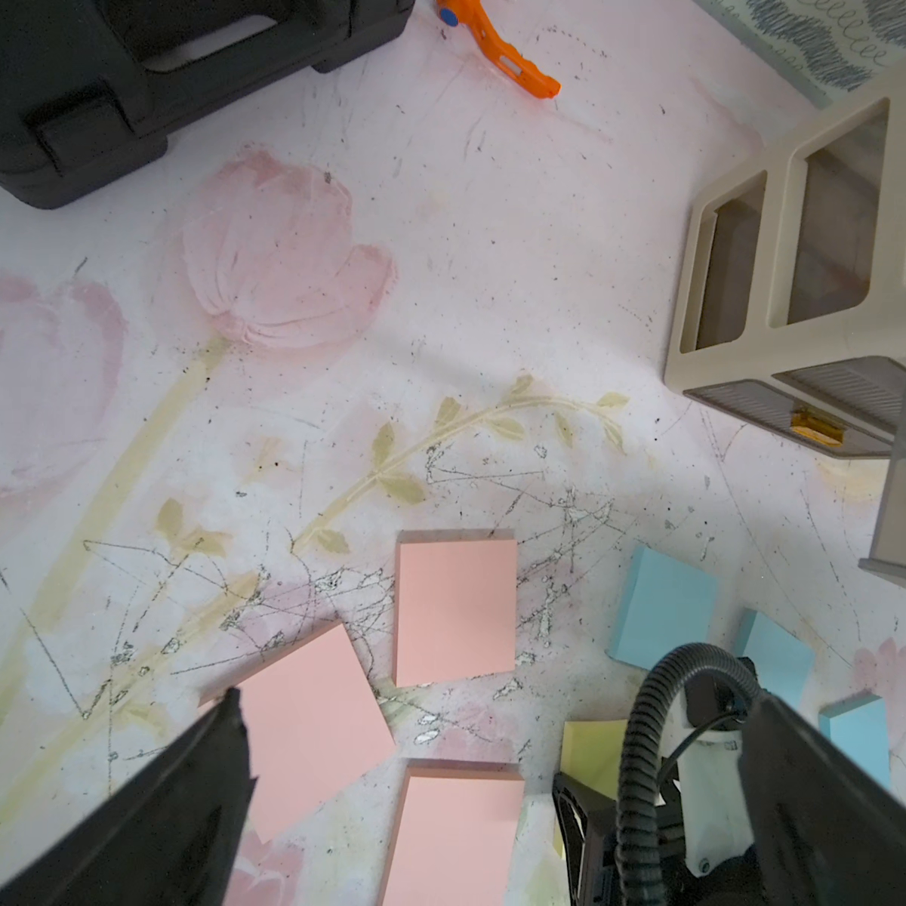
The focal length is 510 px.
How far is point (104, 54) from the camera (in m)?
0.20
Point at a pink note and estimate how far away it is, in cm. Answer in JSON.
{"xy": [454, 577], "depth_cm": 30.8}
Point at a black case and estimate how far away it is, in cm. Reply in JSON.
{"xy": [32, 77], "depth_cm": 19.3}
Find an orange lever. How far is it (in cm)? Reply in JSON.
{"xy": [494, 42], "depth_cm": 33.0}
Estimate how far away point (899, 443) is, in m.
0.24
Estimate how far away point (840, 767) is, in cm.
7.6
